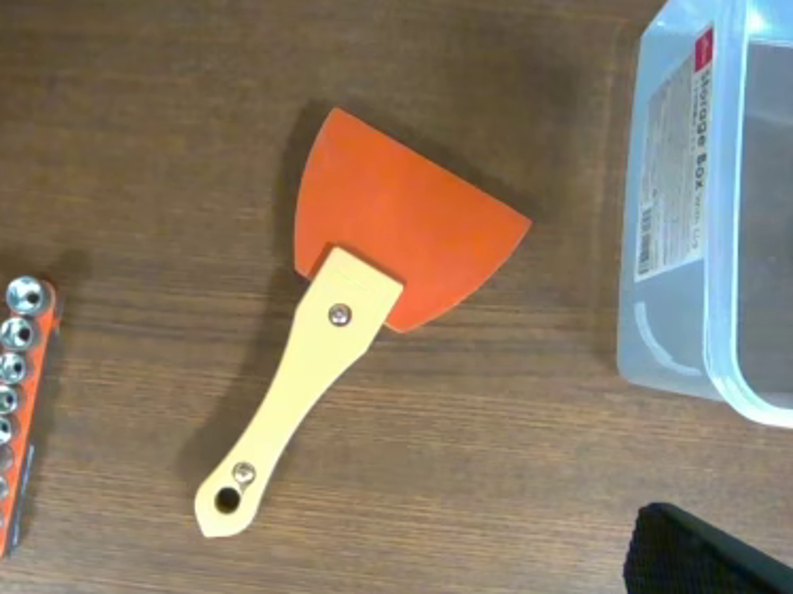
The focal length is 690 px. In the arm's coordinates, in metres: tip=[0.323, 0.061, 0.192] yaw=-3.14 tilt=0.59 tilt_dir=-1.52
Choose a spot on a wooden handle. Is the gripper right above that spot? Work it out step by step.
Wooden handle: pixel (350, 300)
Where the gripper would land: (319, 444)
Error right in the picture ≈ 0.013 m
Error up in the picture ≈ 0.060 m
Picture right, in the arm's axes = (cos(yaw), sin(yaw)) = (cos(-3.14), sin(-3.14)) = (-1.000, -0.002)
Picture up, in the arm's axes = (-sin(yaw), cos(yaw)) = (0.002, -1.000)
Move = error right × picture right + error up × picture up = 0.013 × (-1.000, -0.002) + 0.060 × (0.002, -1.000) = (-0.013, -0.060) m
Target = tip + move = (0.323, 0.061) + (-0.013, -0.060) = (0.310, 0.001) m
Length of the move = √((-0.013)² + (-0.060)²) = 0.061 m
Lined up (within 0.02 m)? 0.061 ≥ 0.02, so no
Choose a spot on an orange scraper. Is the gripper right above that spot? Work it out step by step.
Orange scraper: pixel (406, 236)
Where the gripper would land: (319, 444)
Error right in the picture ≈ 0.036 m
Error up in the picture ≈ 0.088 m
Picture right, in the arm's axes = (cos(yaw), sin(yaw)) = (cos(-3.14), sin(-3.14)) = (-1.000, -0.002)
Picture up, in the arm's axes = (-sin(yaw), cos(yaw)) = (0.002, -1.000)
Move = error right × picture right + error up × picture up = 0.036 × (-1.000, -0.002) + 0.088 × (0.002, -1.000) = (-0.036, -0.088) m
Target = tip + move = (0.323, 0.061) + (-0.036, -0.088) = (0.287, -0.027) m
Length of the move = √((-0.036)² + (-0.088)²) = 0.095 m
Lined up (within 0.02 m)? 0.095 ≥ 0.02, so no
